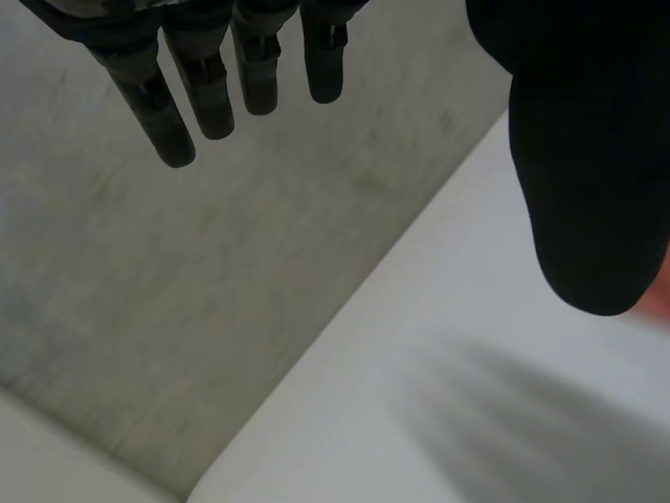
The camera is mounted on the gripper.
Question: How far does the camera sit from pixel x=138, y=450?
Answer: 25.6 inches.

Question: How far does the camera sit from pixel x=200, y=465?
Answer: 26.4 inches.

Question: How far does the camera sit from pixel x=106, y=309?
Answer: 24.6 inches.

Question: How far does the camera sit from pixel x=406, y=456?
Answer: 12.2 inches.

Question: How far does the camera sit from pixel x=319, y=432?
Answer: 17.6 inches.

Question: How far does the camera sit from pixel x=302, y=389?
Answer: 22.9 inches.

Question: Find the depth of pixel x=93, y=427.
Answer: 24.9 inches.

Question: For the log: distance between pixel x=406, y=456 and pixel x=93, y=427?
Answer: 21.7 inches.

